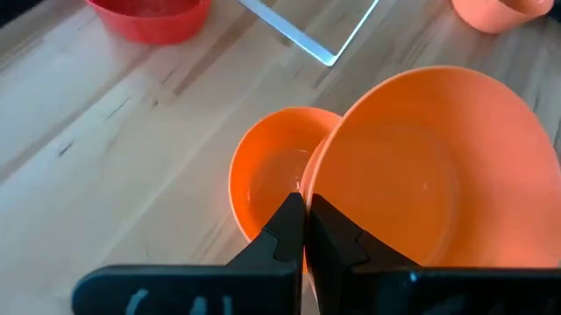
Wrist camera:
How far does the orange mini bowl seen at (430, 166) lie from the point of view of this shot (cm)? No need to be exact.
14 cm.
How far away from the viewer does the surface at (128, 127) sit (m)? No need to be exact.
I'd estimate 0.22 m.
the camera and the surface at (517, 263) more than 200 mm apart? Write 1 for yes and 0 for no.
0
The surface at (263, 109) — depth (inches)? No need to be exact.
That's 10 in.
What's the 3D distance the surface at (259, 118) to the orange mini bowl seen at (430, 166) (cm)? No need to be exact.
15 cm or so.
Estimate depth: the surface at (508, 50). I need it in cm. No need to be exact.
About 35 cm.
